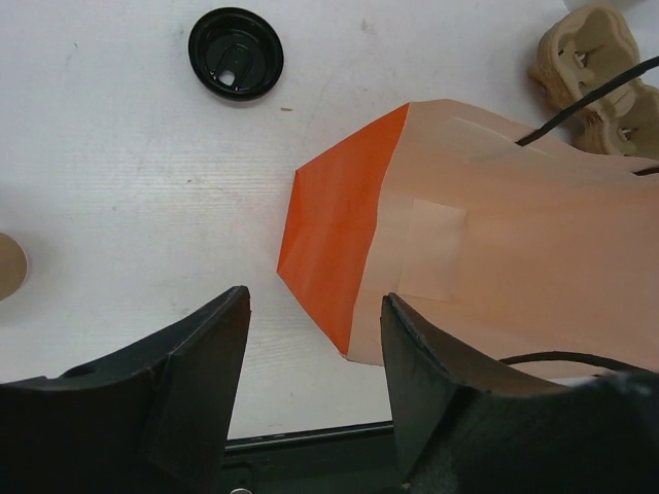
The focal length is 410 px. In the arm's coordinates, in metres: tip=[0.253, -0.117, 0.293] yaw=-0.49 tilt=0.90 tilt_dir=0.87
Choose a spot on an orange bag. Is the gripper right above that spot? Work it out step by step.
Orange bag: at (417, 198)
Where the gripper would land: (257, 264)
Gap right in the image ≈ 0.178 m
Gap up in the image ≈ 0.074 m
Image right, in the arm's axes = (cos(yaw), sin(yaw)) = (cos(-0.49), sin(-0.49)) = (0.882, -0.471)
Image up, in the arm's axes = (-sin(yaw), cos(yaw)) = (0.471, 0.882)
Move = gap right · image right + gap up · image up = 0.178 · (0.882, -0.471) + 0.074 · (0.471, 0.882) = (0.192, -0.019) m
New position = tip + move = (0.253, -0.117) + (0.192, -0.019) = (0.445, -0.136) m
Distance to move = √(0.192² + (-0.019)²) = 0.193 m
Lined up (within 0.02 m)? 0.193 ≥ 0.02, so no
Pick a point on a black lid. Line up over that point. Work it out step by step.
Black lid: at (234, 46)
Where the gripper would land: (257, 264)
Gap right in the image ≈ -0.025 m
Gap up in the image ≈ 0.218 m
Image right, in the arm's axes = (cos(yaw), sin(yaw)) = (cos(-0.49), sin(-0.49)) = (0.882, -0.471)
Image up, in the arm's axes = (-sin(yaw), cos(yaw)) = (0.471, 0.882)
Move = gap right · image right + gap up · image up = -0.025 · (0.882, -0.471) + 0.218 · (0.471, 0.882) = (0.081, 0.204) m
New position = tip + move = (0.253, -0.117) + (0.081, 0.204) = (0.334, 0.087) m
Distance to move = √(0.081² + 0.204²) = 0.219 m
Already lined up (within 0.02 m)? 0.219 ≥ 0.02, so no
